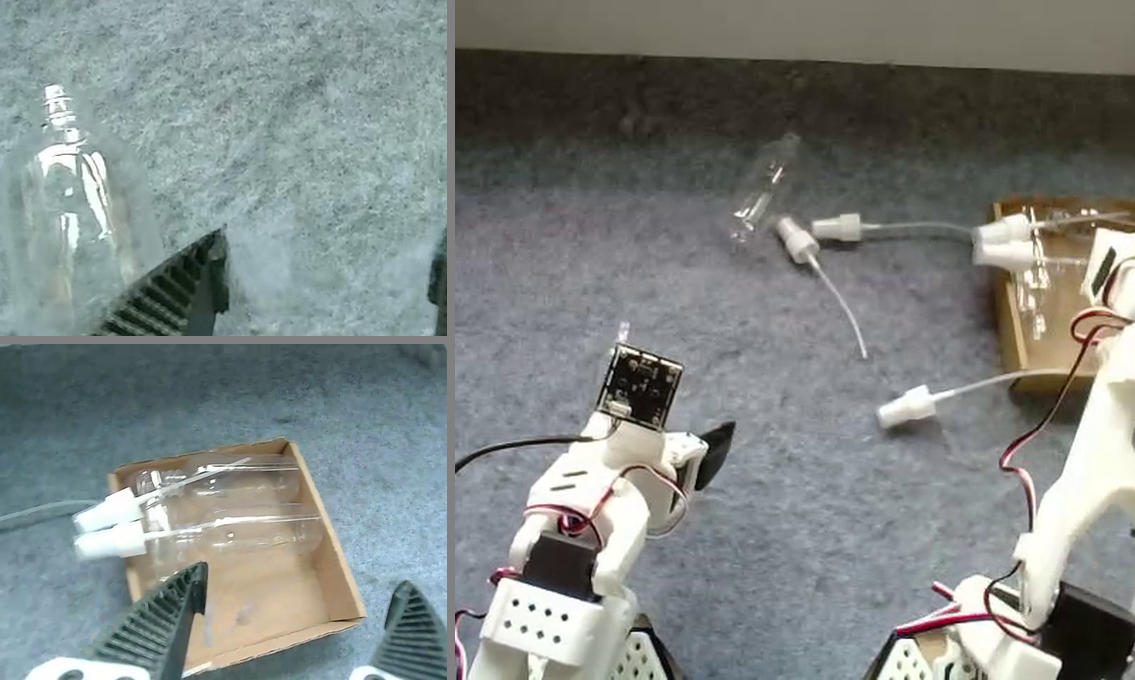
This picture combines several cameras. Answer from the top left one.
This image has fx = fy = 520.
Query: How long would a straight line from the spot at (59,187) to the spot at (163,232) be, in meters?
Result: ~0.041 meters
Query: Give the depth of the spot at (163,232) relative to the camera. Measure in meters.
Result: ~0.172 meters
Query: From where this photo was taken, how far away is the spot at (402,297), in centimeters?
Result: ~15.3 centimeters
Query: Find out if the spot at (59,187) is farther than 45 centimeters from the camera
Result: no
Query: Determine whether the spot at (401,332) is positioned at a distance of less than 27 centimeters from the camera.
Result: yes
